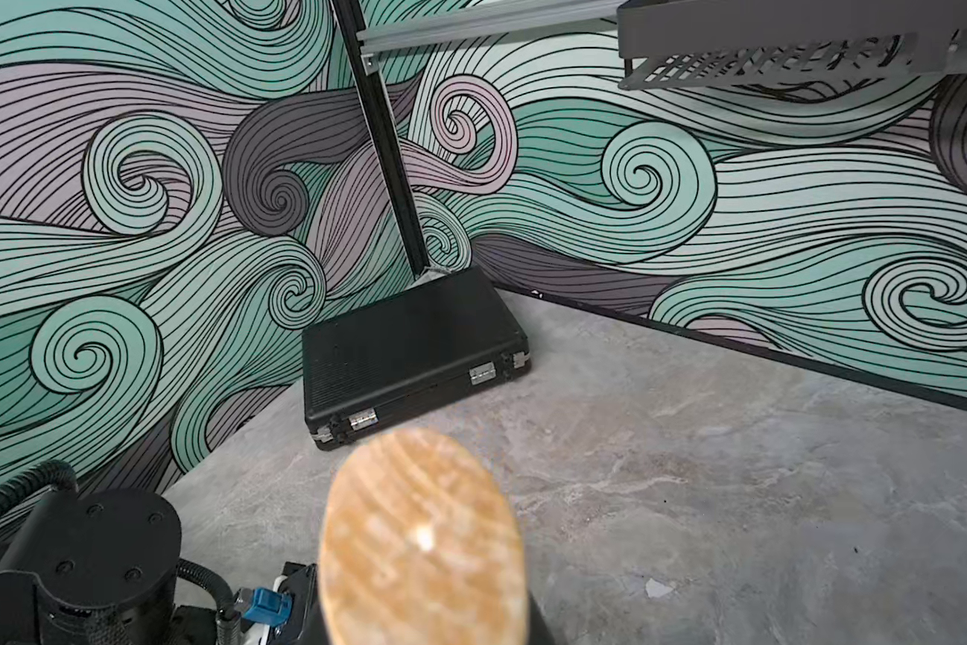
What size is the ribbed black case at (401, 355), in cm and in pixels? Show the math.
Real size ≈ 29.8 cm
Opposite edges: (304, 393), (511, 314)
Size in pixels = √((511 - 304)² + (393 - 314)²) = 222 px
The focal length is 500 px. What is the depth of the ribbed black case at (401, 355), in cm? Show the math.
Depth = focal length · real size / size in pixels = 500 · 29.8 / 222 = 67.1 cm
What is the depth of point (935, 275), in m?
0.49
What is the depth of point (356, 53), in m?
0.82
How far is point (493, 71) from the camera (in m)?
0.70
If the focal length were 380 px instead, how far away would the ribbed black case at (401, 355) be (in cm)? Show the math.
Depth = focal length · real size / size in pixels = 380 · 29.8 / 222 = 51.0 cm
